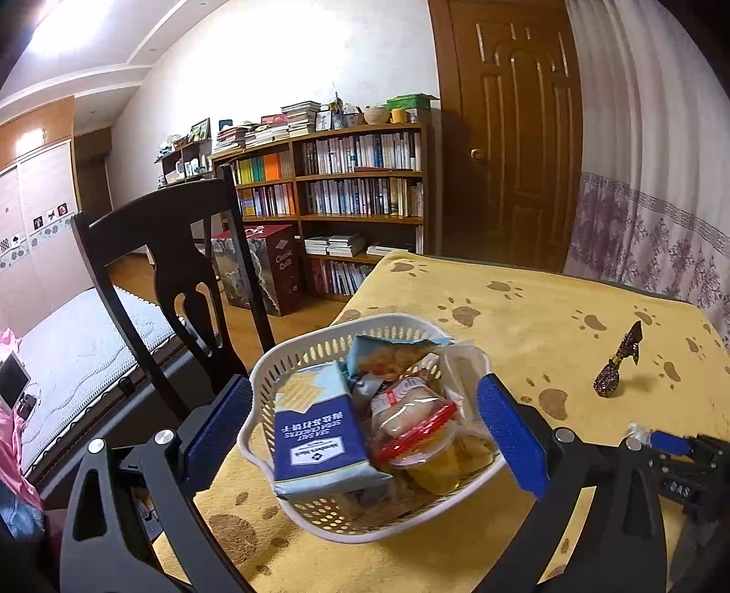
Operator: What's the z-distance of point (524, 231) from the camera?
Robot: 56.2 in
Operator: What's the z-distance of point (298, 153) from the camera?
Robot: 61.2 in
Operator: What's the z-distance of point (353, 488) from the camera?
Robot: 4.6 in
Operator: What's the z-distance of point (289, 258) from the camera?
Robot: 69.4 in
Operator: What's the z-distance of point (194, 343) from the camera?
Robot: 22.0 in
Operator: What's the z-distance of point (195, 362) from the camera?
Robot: 40.2 in
